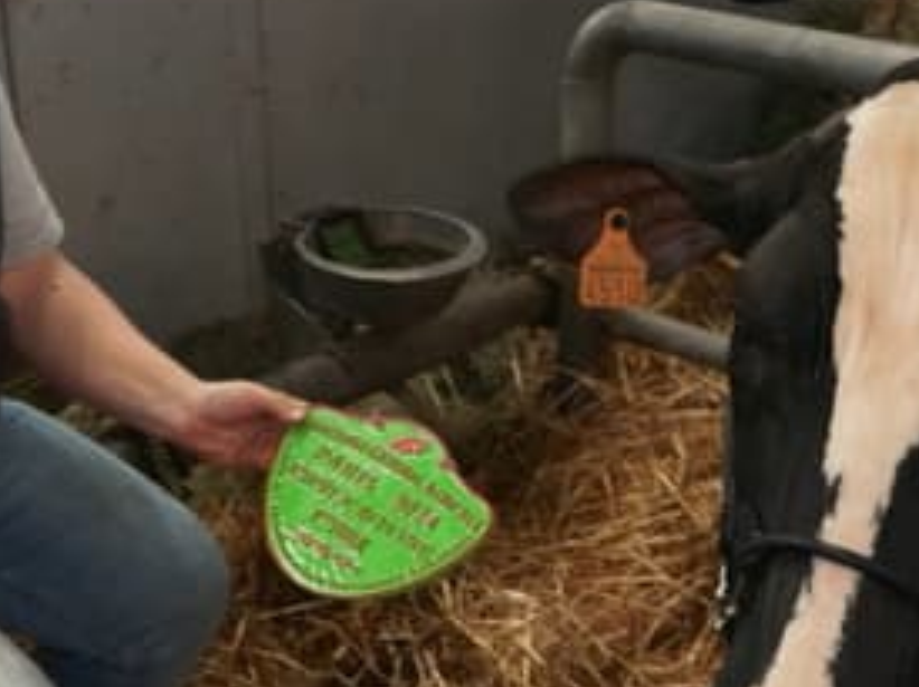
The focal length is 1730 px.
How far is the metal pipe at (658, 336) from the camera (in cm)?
325.8
